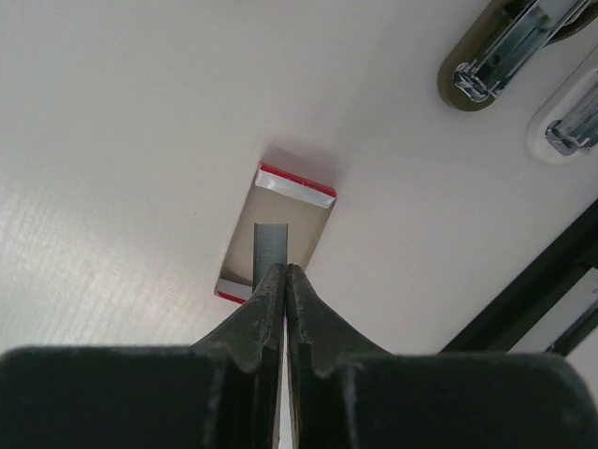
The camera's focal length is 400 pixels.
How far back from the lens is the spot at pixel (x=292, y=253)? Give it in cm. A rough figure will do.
20 cm
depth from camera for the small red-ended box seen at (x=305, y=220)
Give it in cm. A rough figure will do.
19 cm
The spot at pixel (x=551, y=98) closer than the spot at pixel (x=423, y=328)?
yes
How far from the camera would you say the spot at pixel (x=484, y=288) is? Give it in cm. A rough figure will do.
22 cm
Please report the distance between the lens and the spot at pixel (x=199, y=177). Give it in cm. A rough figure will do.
18 cm
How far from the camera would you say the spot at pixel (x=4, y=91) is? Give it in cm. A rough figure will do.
16 cm
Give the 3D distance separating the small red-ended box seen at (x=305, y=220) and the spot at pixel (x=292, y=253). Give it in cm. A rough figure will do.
2 cm
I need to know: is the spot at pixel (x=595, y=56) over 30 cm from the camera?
no
